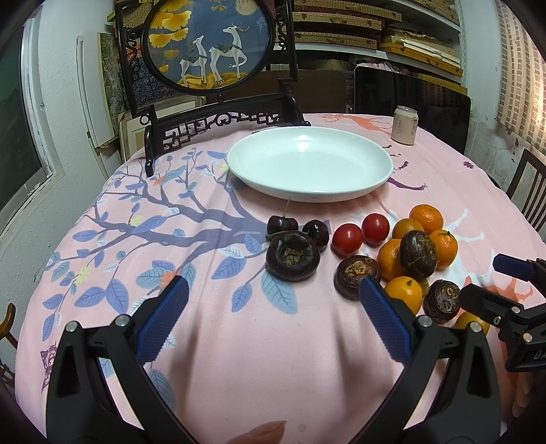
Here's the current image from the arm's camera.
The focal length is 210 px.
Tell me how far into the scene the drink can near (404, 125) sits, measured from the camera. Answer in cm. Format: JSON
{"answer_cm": 39.1}
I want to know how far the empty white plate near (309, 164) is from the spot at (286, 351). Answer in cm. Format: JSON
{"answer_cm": 27.5}
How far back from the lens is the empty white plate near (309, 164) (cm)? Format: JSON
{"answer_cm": 33.0}
